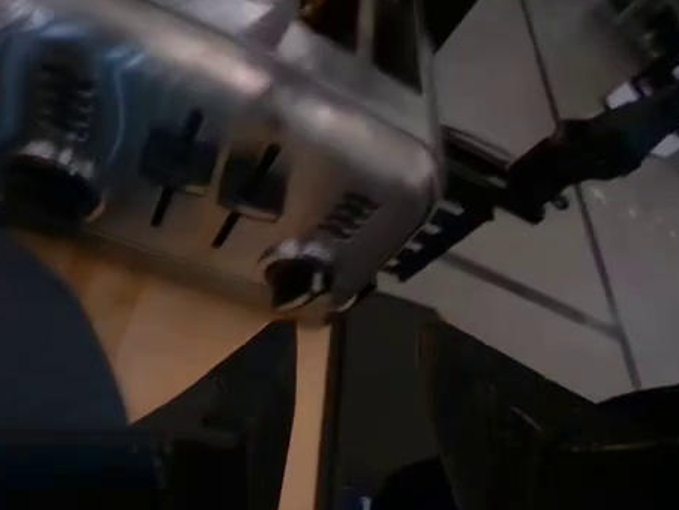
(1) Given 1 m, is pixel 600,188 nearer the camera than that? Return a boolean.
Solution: false
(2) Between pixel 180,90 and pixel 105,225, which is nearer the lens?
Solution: pixel 180,90
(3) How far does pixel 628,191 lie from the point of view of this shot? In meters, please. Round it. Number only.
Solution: 3.1
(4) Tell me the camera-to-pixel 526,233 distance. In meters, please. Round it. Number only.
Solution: 2.3
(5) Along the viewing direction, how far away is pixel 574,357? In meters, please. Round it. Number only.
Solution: 2.0
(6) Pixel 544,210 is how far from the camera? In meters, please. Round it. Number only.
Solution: 0.6
